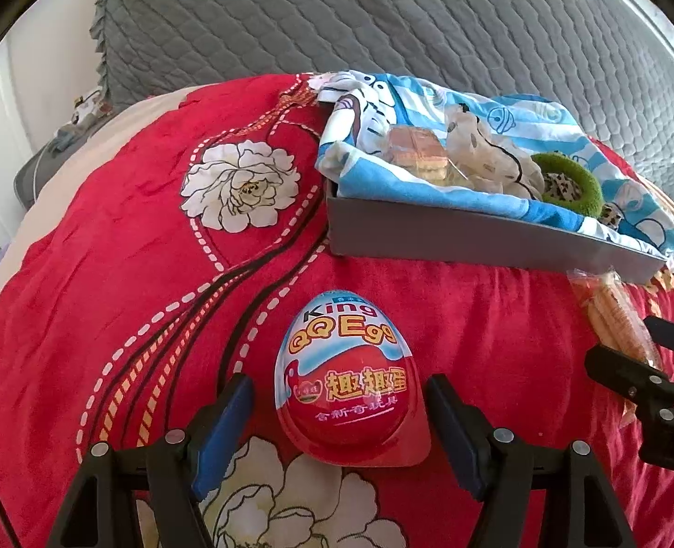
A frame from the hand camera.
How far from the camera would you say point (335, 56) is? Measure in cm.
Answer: Approx. 40.8 cm
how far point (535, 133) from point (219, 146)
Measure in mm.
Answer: Approx. 335 mm
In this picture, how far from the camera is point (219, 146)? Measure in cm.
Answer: Approx. 19.7 cm
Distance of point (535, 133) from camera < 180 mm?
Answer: No
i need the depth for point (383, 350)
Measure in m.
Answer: Approx. 0.087 m
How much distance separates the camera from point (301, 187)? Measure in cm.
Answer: Approx. 19.4 cm
